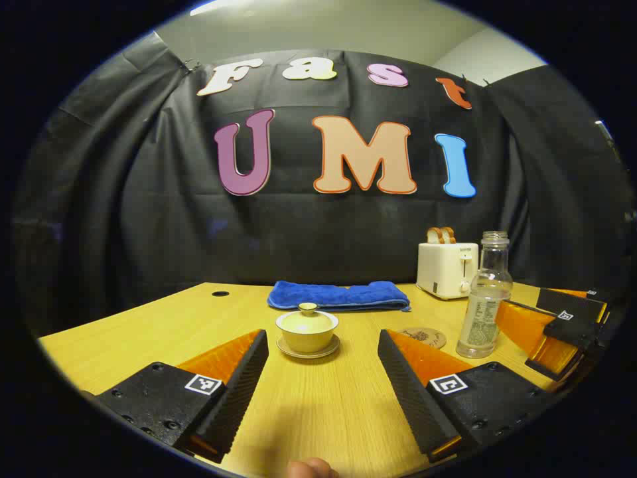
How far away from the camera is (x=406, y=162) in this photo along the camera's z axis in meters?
0.616

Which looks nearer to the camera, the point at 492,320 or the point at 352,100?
the point at 492,320

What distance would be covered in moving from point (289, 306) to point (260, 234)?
0.318 meters

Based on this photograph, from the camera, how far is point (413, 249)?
643mm

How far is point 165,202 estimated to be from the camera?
609 mm

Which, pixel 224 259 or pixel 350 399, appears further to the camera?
pixel 224 259

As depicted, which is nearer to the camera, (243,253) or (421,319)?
(421,319)

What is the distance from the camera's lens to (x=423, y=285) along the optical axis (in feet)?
1.860

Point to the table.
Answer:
(124, 338)

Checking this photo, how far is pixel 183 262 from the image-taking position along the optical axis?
0.651 meters

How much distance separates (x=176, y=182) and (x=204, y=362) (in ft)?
2.558

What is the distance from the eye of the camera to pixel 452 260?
1.425 feet

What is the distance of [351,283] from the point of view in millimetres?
674

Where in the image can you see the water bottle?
(484, 299)

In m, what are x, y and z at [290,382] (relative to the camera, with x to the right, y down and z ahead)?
(-0.033, 0.183, 0.186)

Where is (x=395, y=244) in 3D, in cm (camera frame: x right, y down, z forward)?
(24.5, 2.0, 64.6)

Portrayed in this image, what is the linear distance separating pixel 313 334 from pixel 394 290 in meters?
0.305

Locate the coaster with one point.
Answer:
[426,337]

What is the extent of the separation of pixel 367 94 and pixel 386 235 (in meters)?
0.617

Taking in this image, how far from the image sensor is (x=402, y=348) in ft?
0.369
